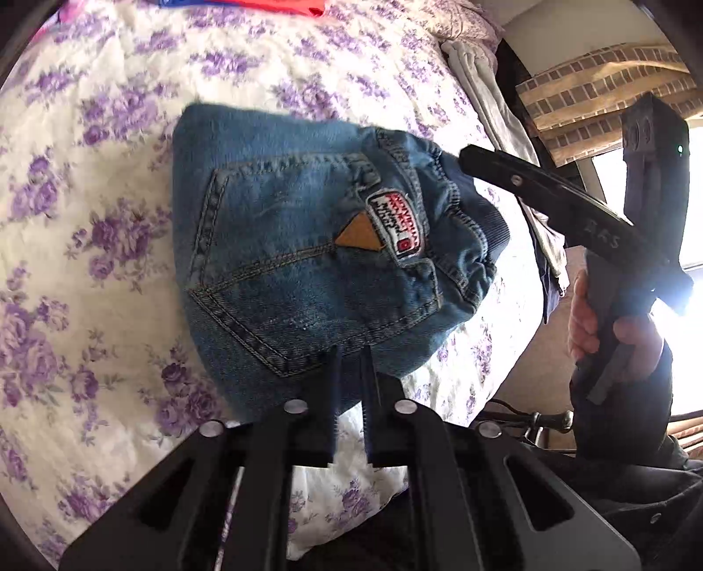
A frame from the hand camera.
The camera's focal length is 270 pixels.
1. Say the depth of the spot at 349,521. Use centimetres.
15.8
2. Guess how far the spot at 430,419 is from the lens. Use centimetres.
6.8
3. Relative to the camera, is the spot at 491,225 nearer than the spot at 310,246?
nope
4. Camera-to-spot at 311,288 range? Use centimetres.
12.1
